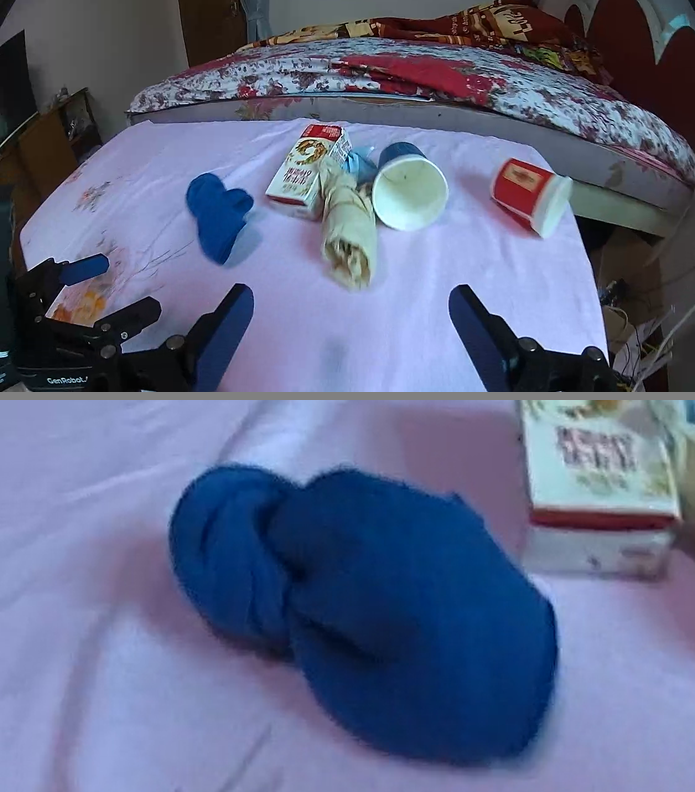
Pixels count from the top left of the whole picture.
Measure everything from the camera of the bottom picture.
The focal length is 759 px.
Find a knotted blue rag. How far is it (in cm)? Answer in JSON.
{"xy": [372, 625], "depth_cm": 18.9}
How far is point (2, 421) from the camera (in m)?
0.335
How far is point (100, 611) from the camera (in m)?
0.238
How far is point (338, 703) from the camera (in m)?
0.203
